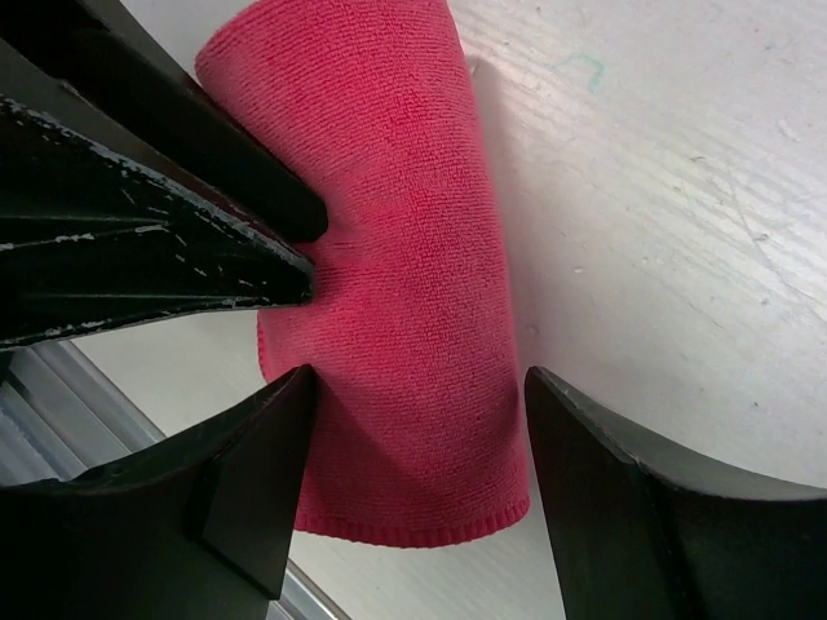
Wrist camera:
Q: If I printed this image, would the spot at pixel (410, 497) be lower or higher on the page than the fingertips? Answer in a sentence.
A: In the image, the spot at pixel (410, 497) appears lower than the fingertips.
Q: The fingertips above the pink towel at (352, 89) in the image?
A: No.
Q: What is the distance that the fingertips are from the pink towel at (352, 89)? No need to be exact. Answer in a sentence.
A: The straight-line distance between the gripper tips and the pink towel is 0.08 metres.
